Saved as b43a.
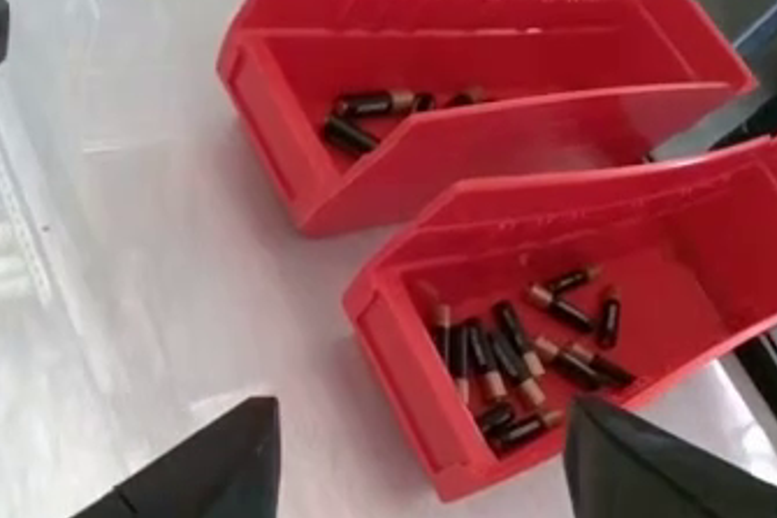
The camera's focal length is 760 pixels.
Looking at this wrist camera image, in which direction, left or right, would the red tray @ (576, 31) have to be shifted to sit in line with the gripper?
Left.
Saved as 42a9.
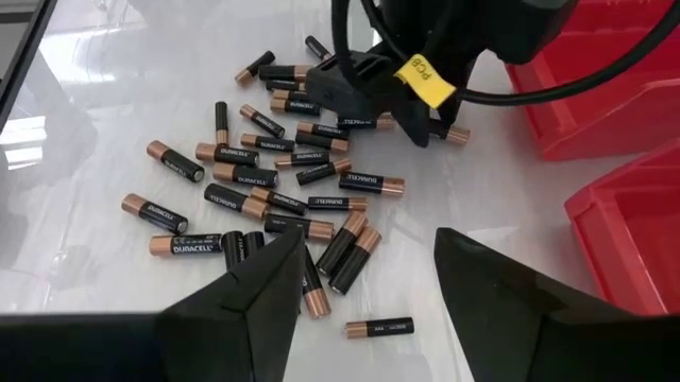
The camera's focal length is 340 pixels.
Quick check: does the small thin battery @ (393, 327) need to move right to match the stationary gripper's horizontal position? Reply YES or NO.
NO.
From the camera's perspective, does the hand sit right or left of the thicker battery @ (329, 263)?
Right.
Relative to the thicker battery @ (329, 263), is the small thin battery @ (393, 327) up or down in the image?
Down.
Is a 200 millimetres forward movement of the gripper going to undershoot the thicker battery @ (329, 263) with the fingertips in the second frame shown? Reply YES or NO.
NO.
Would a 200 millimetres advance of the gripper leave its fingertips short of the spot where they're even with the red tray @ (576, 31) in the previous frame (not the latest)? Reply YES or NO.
YES.
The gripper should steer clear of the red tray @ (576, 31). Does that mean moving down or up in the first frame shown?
Down.
